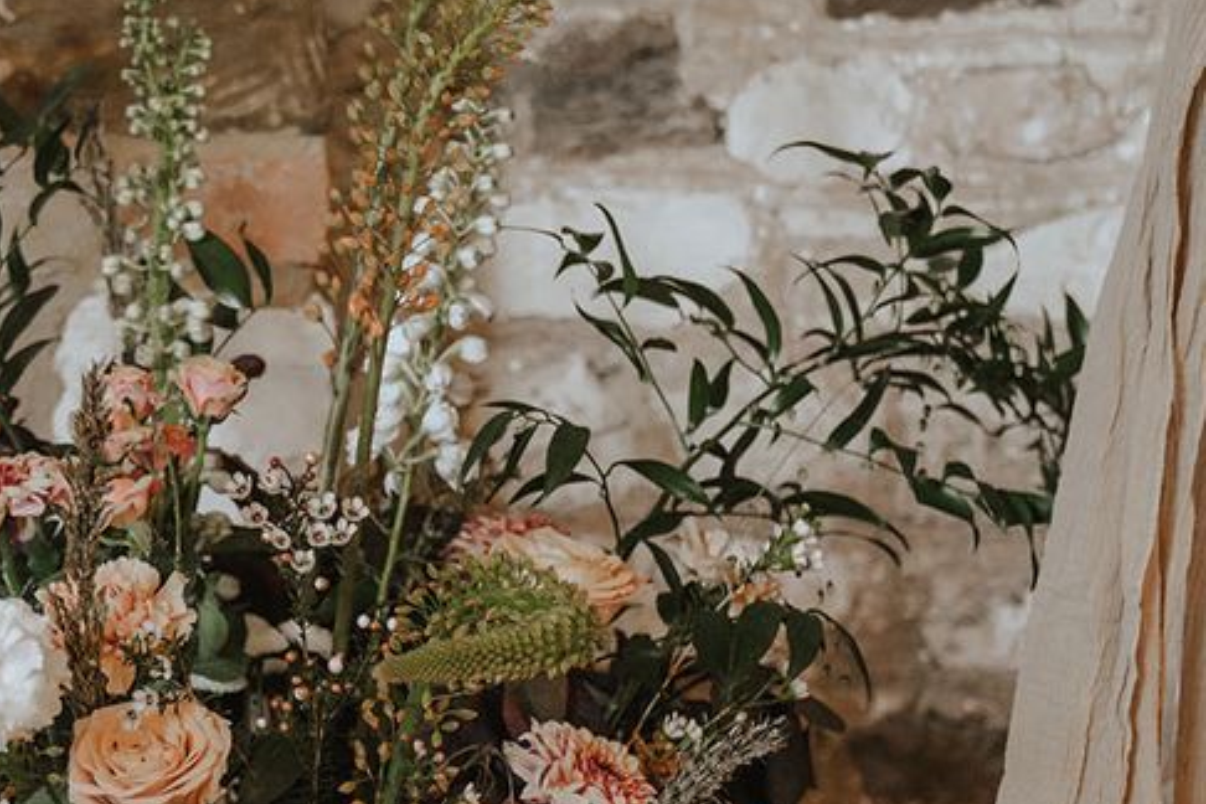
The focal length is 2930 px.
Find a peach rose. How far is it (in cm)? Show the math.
Position in the image: (552, 554)
Opposite edges: (467, 519), (641, 589)
Apparent span = sqrt((641 - 467)^2 + (589 - 519)^2) = 188 px
Physical span: about 7.7 cm
Depth = focal length * physical span / apparent span = 2930 * 7.7 / 188 = 120.0 cm
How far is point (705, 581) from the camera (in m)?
1.28
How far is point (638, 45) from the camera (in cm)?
169.8
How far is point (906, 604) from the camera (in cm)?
169.7
